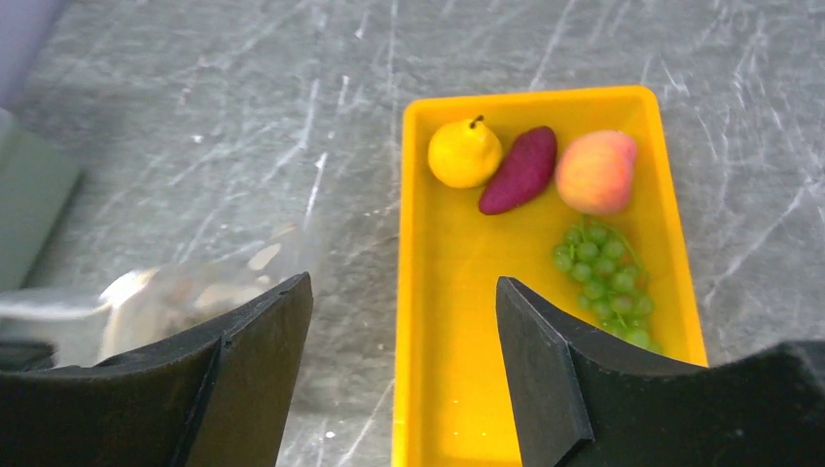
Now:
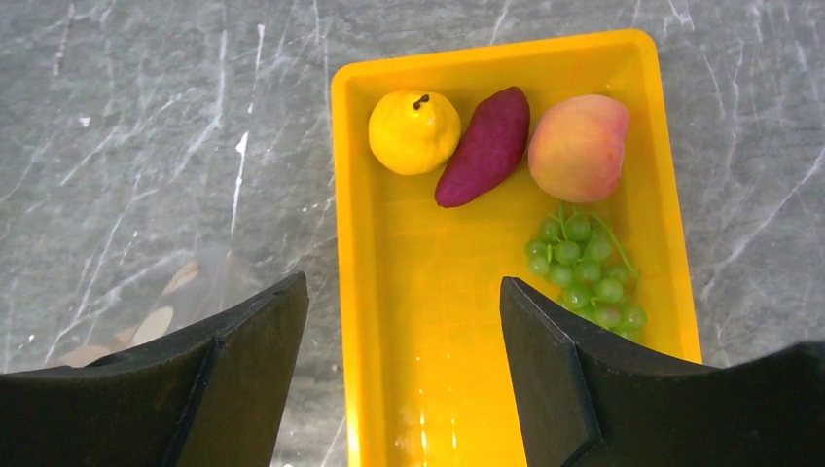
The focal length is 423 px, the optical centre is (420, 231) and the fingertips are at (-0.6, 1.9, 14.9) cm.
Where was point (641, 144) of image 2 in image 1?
[647, 172]
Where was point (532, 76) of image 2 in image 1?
[560, 118]
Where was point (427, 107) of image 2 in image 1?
[481, 126]
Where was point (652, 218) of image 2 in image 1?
[658, 234]
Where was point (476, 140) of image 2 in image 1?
[514, 161]
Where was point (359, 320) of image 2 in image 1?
[410, 305]
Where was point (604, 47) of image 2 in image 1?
[616, 98]
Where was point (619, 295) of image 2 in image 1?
[630, 285]
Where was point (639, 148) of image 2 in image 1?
[646, 175]
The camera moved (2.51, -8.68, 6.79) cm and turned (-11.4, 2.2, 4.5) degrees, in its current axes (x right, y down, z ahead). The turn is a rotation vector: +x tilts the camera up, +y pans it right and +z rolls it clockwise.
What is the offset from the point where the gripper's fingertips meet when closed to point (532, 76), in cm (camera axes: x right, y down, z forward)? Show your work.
Same point in image 1: (560, 118)
Lens distortion: small
Corrected for the turn = (560, 118) rotated by (11.4, -2.2, -4.5) degrees = (539, 12)
Parallax in y = 12 - 76 = -64 px
Pixels from centre = 12 - 231 = -219 px
Depth = (focal length · move down - pixels from centre · move ahead) / parallax = (423 · (-8.68) - (-219) · 6.79) / (-64) = (-3671.64 - (-1487.01)) / (-64) = -2184.63 / (-64) = 34.1 cm
Right of the camera = (x - centre x) · depth / focal length = (532 - 420) · 34.1 / 423 = 9.0 cm
Down from the camera = (y - centre y) · depth / focal length = (76 - 231) · 34.1 / 423 = -12.5 cm
Offset = (right, down, depth) - fingertips = (9.0, -12.5, 34.1) - (-0.6, 1.9, 14.9) = (9.6, -14.4, 19.2) cm
Between the fingers? no
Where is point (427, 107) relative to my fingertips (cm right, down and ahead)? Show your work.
Same point in image 1: (481, 126)
Lens distortion: small
Corrected for the turn = (481, 126) rotated by (11.4, -2.2, -4.5) degrees = (456, 27)
Parallax in y = 27 - 107 = -80 px
Pixels from centre = 27 - 231 = -204 px
Depth = (focal length · move down - pixels from centre · move ahead) / parallax = (423 · (-8.68) - (-204) · 6.79) / (-80) = (-3671.64 - (-1385.16)) / (-80) = -2286.48 / (-80) = 28.6 cm
Right of the camera = (x - centre x) · depth / focal length = (427 - 420) · 28.6 / 423 = 0.5 cm
Down from the camera = (y - centre y) · depth / focal length = (107 - 231) · 28.6 / 423 = -8.4 cm
Offset = (right, down, depth) - fingertips = (0.5, -8.4, 28.6) - (-0.6, 1.9, 14.9) = (1.1, -10.3, 13.7) cm
Between the fingers? no
